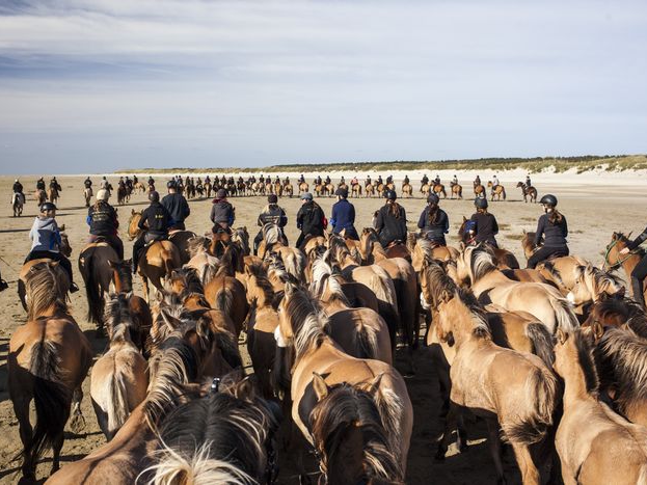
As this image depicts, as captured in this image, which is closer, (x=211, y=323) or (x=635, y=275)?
(x=211, y=323)

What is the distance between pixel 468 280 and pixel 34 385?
6.13 meters

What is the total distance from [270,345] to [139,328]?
58.8 inches

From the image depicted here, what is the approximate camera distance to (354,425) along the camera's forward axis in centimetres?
288

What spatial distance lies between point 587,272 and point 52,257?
8426 mm

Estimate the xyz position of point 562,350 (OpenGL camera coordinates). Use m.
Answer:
(1.88, -0.85, -4.29)

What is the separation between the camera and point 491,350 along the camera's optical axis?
4.95m

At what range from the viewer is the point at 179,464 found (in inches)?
88.4

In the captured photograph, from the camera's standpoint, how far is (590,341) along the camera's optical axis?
4259 millimetres

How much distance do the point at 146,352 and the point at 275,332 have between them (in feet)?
5.08

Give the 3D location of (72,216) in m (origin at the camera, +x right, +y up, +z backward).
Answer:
(-14.35, 1.48, -30.39)

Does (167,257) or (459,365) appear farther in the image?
(167,257)

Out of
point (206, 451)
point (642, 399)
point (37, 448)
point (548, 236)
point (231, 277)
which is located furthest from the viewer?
point (548, 236)

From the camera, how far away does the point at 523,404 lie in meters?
4.29

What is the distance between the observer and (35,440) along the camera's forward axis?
481 cm

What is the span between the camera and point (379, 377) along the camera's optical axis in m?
3.47

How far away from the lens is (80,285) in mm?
13595

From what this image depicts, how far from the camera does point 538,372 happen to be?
434cm

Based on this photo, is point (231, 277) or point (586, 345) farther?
point (231, 277)

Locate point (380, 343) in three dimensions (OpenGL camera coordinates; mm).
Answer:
(573, -1015, -5437)

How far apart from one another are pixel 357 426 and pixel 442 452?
9.96 ft

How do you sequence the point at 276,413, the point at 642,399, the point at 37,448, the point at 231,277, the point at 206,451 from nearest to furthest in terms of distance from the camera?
1. the point at 206,451
2. the point at 276,413
3. the point at 642,399
4. the point at 37,448
5. the point at 231,277

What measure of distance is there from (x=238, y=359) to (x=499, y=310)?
3152 millimetres
